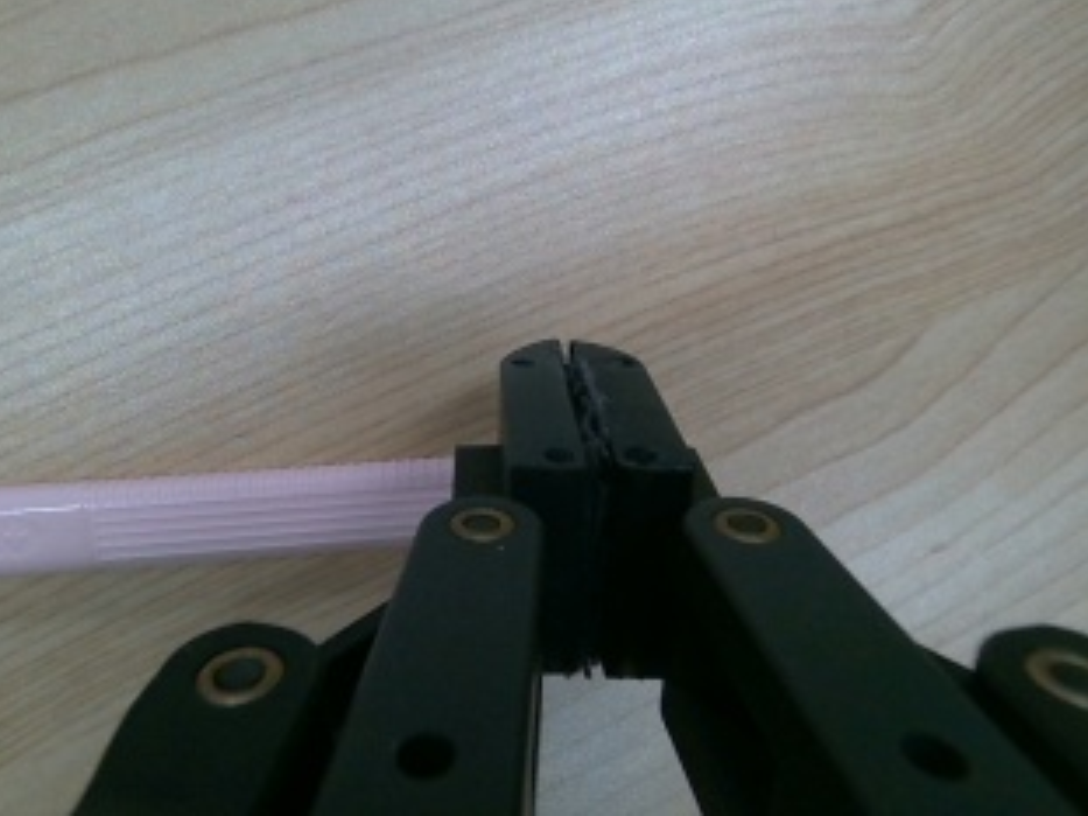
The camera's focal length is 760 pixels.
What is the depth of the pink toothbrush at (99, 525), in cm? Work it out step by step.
Physical span ≈ 1.2 cm
Endpoints: (97, 485), (102, 565)
Apparent span = sqrt((102 - 97)^2 + (565 - 485)^2) = 80 px
Distance = focal length * physical span / apparent span = 760 * 1.2 / 80 = 11.4 cm
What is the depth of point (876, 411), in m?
0.12
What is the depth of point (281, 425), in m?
0.11
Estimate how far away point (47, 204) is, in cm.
10.7
